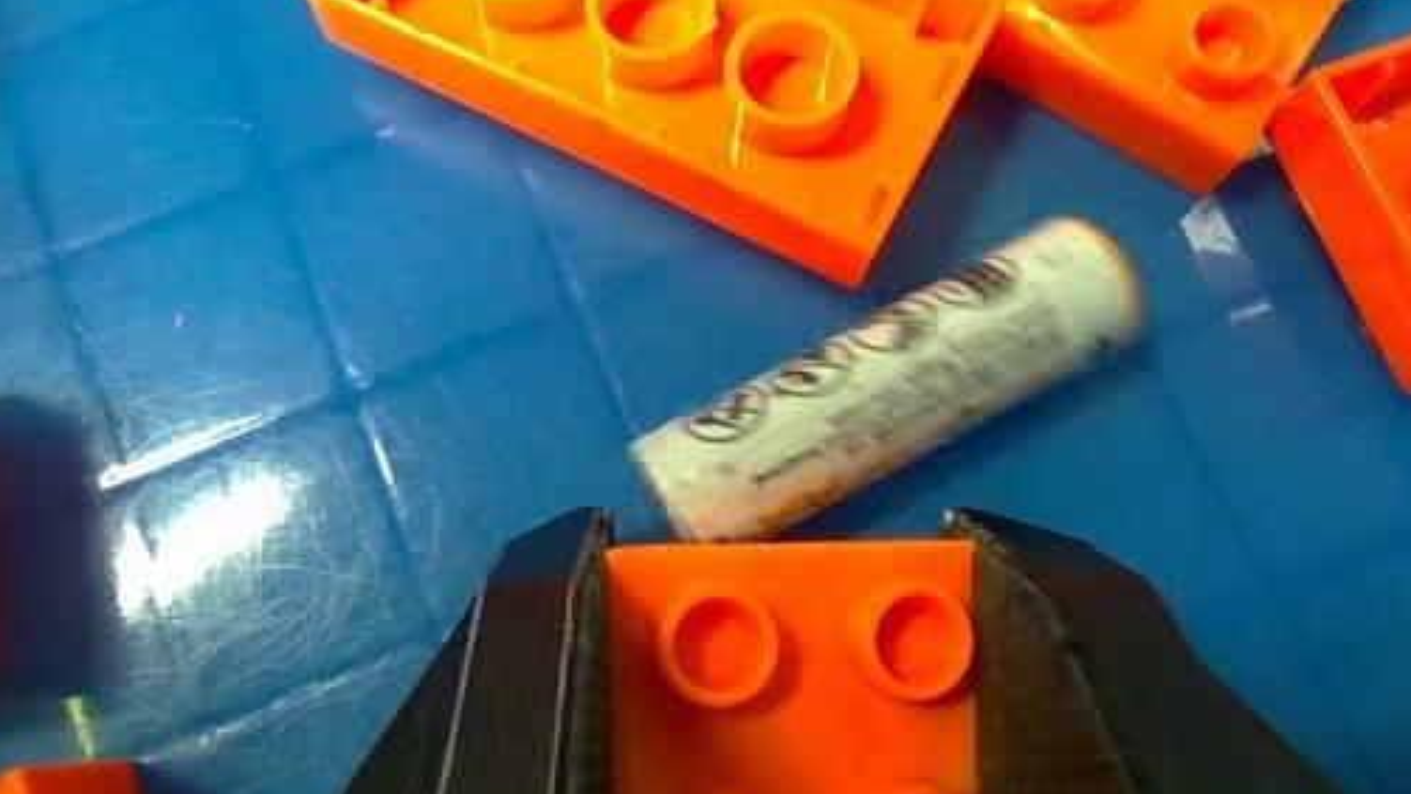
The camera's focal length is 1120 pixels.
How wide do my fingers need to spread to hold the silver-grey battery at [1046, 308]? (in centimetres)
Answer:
I'd put it at 1.4 centimetres.
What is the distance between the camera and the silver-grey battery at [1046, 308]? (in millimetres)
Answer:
Estimated at 106 millimetres.
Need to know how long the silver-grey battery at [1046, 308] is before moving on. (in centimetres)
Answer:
Somewhere around 5.2 centimetres.
